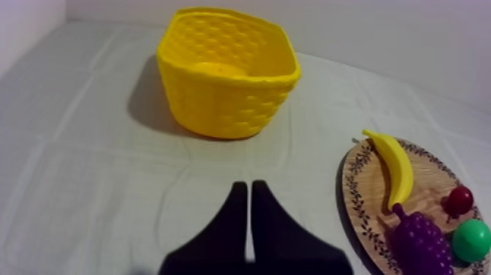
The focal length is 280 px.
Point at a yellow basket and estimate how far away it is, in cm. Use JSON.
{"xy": [229, 67], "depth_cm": 53.7}
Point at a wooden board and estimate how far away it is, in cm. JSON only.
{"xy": [365, 172], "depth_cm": 40.8}
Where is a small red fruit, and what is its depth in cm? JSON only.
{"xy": [459, 202], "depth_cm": 36.5}
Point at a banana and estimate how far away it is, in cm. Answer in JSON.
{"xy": [389, 149], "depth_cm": 41.8}
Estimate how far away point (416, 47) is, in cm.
65.0
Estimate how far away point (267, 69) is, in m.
0.488
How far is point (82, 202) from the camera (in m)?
0.283
